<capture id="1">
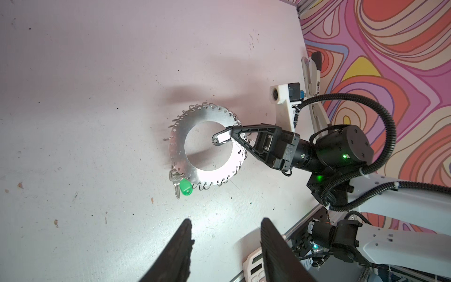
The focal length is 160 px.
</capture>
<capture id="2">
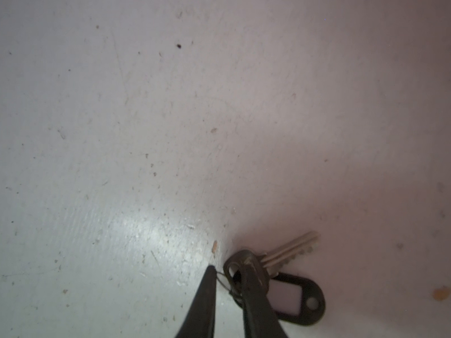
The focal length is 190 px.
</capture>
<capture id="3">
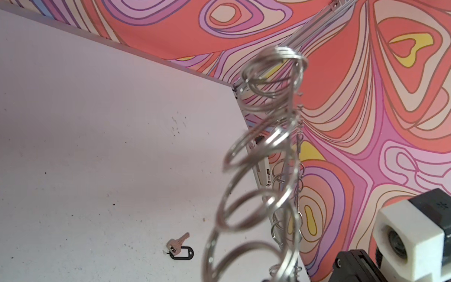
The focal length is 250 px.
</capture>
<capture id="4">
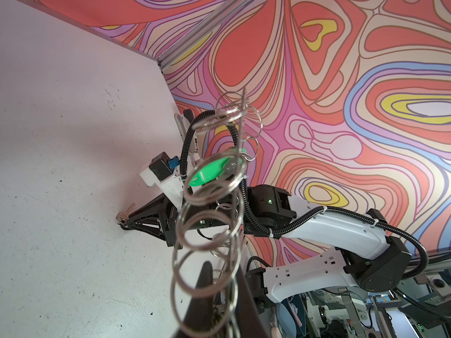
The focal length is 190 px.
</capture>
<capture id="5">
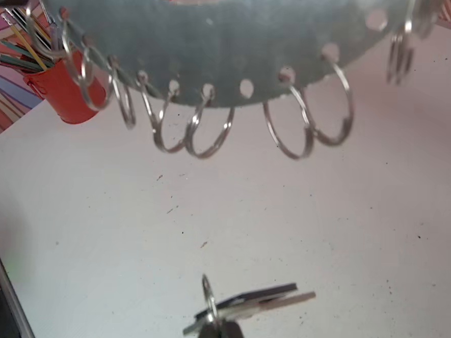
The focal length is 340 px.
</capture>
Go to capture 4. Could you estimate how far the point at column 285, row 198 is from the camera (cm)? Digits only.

34.9

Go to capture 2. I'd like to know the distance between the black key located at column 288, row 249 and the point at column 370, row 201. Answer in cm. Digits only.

4.6

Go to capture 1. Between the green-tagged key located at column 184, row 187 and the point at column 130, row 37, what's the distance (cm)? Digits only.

28.4

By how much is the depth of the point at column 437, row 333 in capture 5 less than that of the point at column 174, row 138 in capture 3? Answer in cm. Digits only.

25.2

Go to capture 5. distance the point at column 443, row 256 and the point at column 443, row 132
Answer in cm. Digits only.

15.9

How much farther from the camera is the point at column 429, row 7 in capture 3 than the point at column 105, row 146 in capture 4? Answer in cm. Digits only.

20.1

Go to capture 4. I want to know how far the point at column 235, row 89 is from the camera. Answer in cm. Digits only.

72.2

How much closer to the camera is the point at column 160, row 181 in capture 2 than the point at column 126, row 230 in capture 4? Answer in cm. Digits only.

24.6

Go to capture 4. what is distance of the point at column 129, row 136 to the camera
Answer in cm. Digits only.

45.3

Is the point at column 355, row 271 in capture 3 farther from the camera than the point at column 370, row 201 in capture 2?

yep

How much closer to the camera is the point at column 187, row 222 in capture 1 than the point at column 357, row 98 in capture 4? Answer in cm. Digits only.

52.9

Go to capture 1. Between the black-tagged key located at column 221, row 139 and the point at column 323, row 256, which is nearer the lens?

black-tagged key located at column 221, row 139

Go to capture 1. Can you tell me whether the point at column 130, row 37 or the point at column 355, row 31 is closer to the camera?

point at column 130, row 37

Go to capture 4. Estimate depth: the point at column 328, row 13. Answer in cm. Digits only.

59.8

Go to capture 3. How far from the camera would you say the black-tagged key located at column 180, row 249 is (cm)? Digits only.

47.1

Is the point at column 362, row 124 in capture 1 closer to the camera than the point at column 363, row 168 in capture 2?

nope

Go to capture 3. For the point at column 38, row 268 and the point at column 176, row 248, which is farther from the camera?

point at column 176, row 248

